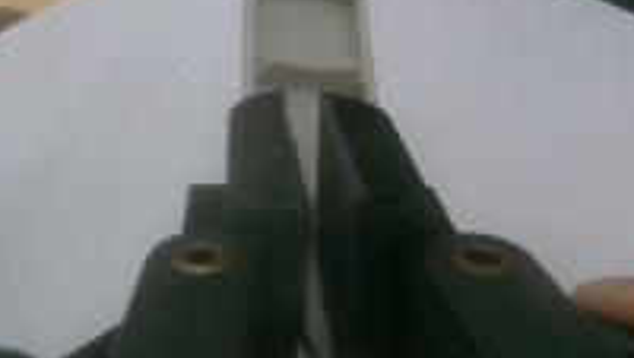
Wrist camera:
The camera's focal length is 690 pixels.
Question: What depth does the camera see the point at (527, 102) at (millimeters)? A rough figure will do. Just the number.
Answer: 340

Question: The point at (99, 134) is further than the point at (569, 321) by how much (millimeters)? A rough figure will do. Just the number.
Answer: 200

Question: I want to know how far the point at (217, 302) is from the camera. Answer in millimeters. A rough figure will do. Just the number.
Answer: 67

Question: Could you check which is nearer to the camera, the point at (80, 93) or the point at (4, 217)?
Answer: point at (4, 217)

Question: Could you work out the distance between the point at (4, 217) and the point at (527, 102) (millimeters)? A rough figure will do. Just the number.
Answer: 240

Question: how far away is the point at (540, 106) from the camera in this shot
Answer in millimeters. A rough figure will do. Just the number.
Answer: 340

